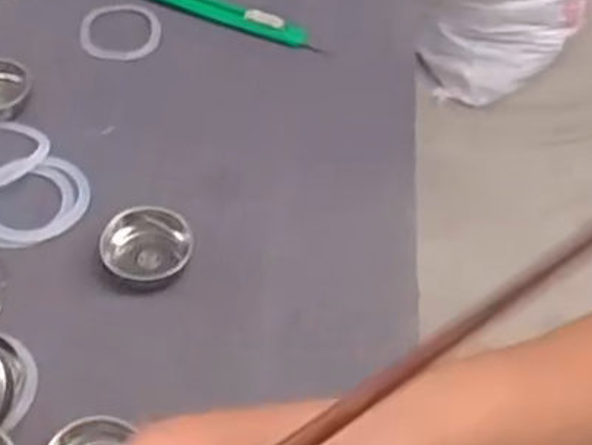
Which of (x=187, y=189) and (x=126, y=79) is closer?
(x=187, y=189)

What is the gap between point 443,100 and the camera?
1.581m

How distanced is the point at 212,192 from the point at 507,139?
1.177 m

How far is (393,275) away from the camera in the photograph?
0.468m

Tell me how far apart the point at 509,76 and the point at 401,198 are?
1.153 meters

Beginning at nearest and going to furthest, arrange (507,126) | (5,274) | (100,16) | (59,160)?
(5,274) → (59,160) → (100,16) → (507,126)

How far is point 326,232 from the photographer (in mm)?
475

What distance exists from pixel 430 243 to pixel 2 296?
997 mm

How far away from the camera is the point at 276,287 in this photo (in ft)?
1.515

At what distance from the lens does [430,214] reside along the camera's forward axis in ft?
5.075

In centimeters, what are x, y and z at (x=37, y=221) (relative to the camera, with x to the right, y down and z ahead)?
(-13.5, 0.0, 47.1)

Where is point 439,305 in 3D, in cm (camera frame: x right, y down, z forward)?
(20.5, 11.8, 133.1)

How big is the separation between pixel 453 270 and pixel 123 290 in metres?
0.973

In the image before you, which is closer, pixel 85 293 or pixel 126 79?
pixel 85 293

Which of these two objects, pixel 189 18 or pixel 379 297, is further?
pixel 189 18

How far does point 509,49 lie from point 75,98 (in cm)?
118.7

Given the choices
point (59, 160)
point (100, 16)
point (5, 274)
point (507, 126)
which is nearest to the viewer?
point (5, 274)

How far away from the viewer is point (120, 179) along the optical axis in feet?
1.599

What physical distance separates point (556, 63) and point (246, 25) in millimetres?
1136

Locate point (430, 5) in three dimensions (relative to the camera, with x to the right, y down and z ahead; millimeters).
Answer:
(228, -369, 1561)

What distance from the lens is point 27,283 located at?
0.451 meters

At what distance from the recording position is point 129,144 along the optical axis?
51.3 centimetres

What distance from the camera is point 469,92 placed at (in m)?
1.584
